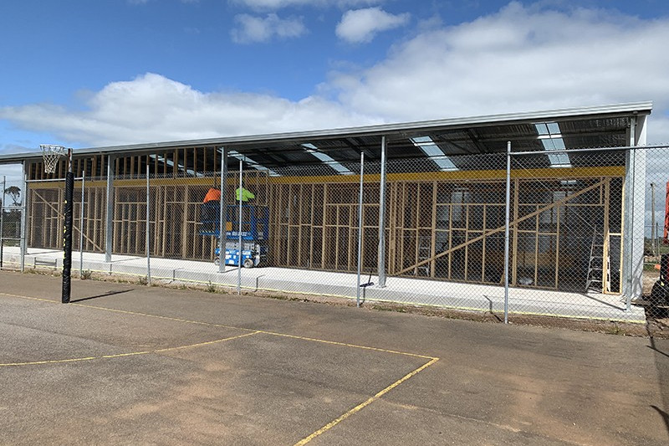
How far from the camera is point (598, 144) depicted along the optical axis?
1297cm

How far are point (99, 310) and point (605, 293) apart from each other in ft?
35.3

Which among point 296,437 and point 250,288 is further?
point 250,288

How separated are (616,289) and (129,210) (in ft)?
56.5

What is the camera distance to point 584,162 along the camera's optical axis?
13023 mm

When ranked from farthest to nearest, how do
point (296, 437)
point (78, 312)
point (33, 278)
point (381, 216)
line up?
1. point (33, 278)
2. point (381, 216)
3. point (78, 312)
4. point (296, 437)

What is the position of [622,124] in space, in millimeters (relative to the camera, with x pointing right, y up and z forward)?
(6280, 2151, 10547)

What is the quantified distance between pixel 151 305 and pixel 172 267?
546cm

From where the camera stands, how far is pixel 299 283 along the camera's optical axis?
11.6m

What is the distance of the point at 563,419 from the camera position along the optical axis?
439cm

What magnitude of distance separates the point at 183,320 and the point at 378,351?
3.80 m

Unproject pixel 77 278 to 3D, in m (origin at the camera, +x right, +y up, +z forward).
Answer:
(-7.54, -1.62, 14.20)

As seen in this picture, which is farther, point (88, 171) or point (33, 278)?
point (88, 171)

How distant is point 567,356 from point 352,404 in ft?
11.7

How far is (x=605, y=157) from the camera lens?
40.9ft

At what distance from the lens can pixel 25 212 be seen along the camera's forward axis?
15094 mm

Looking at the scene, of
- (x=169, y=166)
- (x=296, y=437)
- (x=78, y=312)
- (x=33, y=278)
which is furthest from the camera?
(x=169, y=166)

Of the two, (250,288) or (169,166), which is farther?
(169,166)

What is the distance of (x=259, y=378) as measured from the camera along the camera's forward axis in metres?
5.36

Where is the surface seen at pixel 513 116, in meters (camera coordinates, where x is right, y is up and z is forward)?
(3.73, 2.22, 10.11)

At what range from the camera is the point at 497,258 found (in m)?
13.3

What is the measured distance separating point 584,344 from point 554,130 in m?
5.89

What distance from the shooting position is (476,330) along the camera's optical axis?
8141 mm
